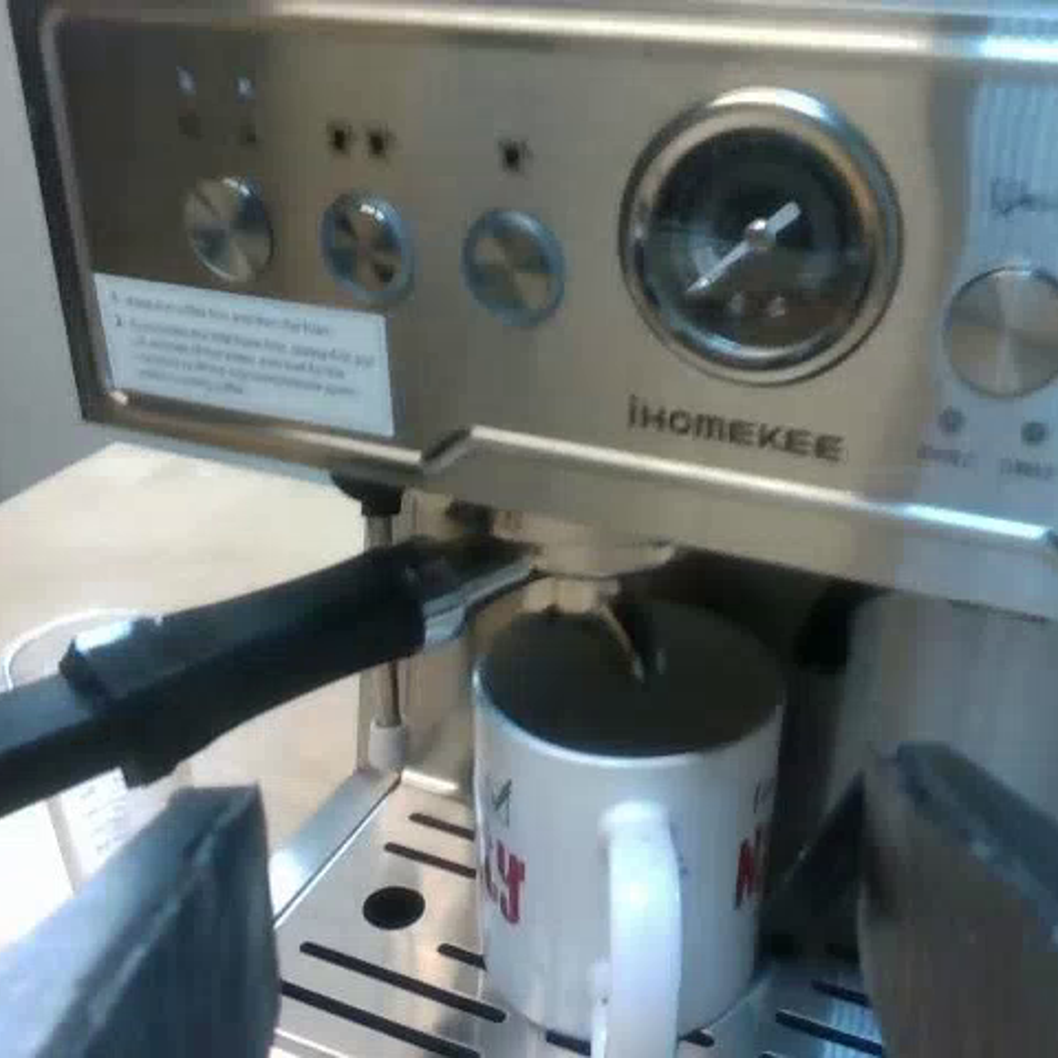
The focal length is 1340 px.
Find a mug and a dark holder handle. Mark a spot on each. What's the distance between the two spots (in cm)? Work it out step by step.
Mug: at (629, 816), depth ≈ 31.7 cm
Dark holder handle: at (155, 684), depth ≈ 26.2 cm
Gap in the image plane ≈ 10.2 cm
Depth gap = 31.7 - 26.2 = 5.5 cm
Distance = √(gap in the image plane² + depth gap²) = √(10.2² + 5.5²) = 11.6 cm
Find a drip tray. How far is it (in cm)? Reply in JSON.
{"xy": [353, 871], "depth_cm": 41.7}
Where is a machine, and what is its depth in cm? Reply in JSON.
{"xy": [552, 419], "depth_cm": 25.1}
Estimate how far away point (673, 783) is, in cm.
31.8
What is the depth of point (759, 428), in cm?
23.5
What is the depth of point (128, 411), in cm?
29.5
